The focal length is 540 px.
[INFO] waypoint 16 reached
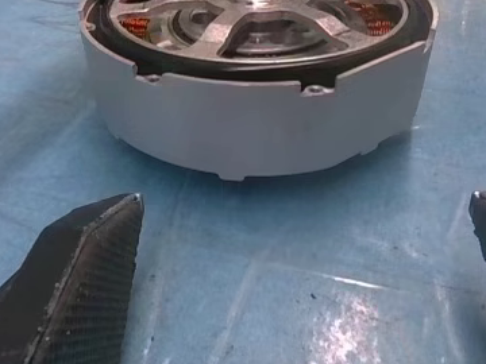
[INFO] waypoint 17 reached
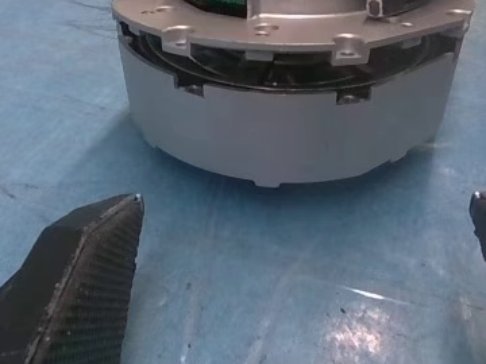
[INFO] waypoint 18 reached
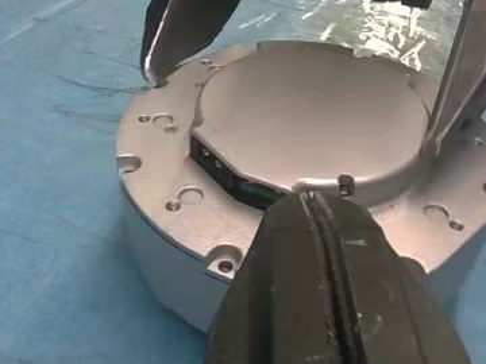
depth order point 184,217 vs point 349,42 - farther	point 349,42
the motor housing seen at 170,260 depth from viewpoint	4 inches
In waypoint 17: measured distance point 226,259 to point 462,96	4 inches
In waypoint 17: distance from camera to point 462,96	7 inches
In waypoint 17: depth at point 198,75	5 inches
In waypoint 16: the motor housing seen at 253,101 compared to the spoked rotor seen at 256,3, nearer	the motor housing
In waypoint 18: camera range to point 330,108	5 inches
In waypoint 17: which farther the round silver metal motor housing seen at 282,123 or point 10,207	point 10,207
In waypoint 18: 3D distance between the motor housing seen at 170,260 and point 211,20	3 inches
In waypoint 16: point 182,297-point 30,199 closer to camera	point 182,297
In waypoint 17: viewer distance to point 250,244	5 inches
